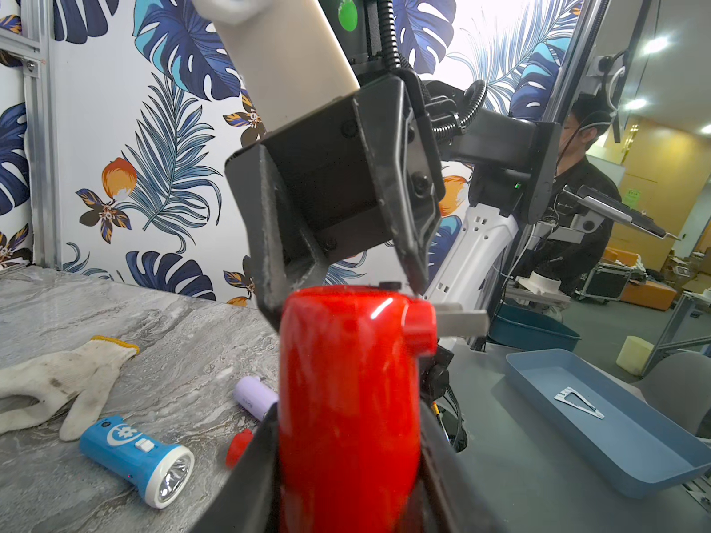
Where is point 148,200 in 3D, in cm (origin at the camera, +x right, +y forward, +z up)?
(-46.9, 66.0, 14.1)

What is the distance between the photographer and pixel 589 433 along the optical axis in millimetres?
527

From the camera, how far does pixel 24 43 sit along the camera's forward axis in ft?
1.69

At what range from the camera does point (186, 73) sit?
22.88 inches

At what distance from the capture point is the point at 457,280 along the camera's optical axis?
40.3 cm

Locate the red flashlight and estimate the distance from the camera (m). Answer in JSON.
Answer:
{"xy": [347, 360], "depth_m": 0.065}

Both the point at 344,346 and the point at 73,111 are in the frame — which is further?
the point at 73,111

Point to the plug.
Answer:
(463,320)

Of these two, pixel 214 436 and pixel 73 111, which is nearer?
pixel 214 436

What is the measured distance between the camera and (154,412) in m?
0.39

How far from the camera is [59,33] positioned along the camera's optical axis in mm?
554

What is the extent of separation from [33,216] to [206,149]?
1.352 ft

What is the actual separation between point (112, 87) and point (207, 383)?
0.60 metres

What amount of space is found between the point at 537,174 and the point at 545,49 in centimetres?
38.2

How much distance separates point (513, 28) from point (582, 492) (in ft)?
2.41

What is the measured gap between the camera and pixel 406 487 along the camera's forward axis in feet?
0.23

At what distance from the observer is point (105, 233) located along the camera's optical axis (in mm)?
681

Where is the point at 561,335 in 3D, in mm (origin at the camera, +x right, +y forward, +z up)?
(514, 762, -159)

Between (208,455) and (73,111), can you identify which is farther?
(73,111)
